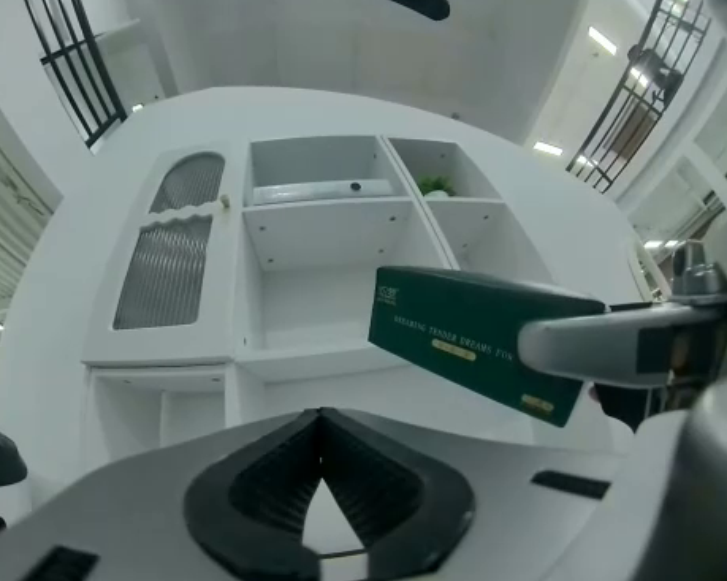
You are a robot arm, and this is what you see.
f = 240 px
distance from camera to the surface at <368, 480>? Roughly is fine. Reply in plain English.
Roughly 77 millimetres from the viewpoint.

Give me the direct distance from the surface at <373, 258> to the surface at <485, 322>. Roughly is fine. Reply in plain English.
Looks like 584 millimetres.

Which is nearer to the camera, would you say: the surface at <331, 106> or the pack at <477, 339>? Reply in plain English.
Looks like the pack at <477, 339>.

